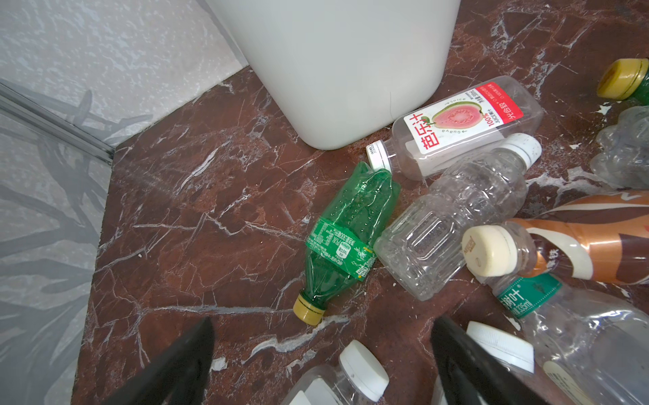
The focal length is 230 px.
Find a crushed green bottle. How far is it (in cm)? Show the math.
Pixel: (352, 222)
Edge pixels: (300, 318), (387, 170)
Size in the image = sqrt((387 - 300)^2 + (318 - 170)^2) = 172 px
True size: about 15.8 cm
Depth = focal length * true size / size in the image = 230 * 15.8 / 172 = 21.1 cm
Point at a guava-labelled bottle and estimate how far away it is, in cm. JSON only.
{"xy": [458, 127], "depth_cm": 22.0}
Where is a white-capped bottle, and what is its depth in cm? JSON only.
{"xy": [352, 383], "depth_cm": 17.3}
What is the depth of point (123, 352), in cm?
29.8
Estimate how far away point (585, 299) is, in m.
0.149
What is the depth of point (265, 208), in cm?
31.5
